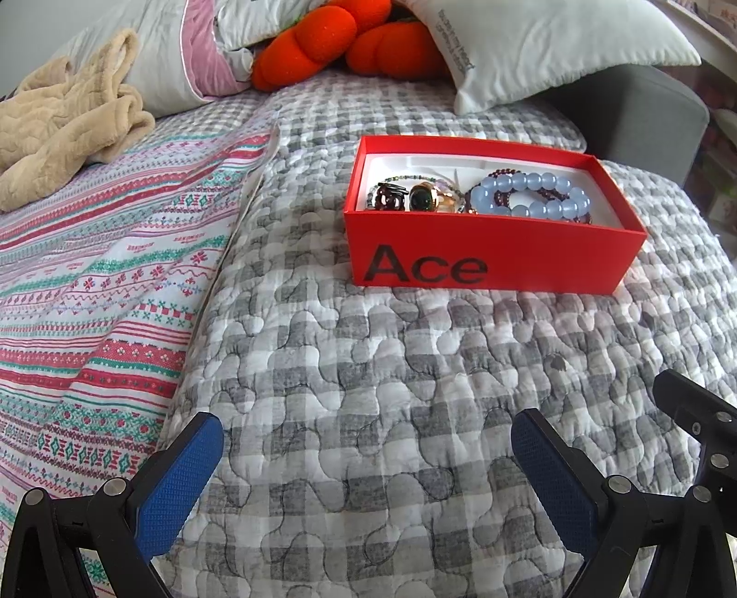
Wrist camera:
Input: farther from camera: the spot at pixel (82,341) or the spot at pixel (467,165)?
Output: the spot at pixel (82,341)
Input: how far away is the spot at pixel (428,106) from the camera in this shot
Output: 43.3 centimetres
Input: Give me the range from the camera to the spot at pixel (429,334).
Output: 18.4 centimetres
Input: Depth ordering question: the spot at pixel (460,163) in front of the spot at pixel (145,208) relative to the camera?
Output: yes
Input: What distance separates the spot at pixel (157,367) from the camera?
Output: 23.9 centimetres
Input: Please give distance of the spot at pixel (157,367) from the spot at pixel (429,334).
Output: 21.8 centimetres
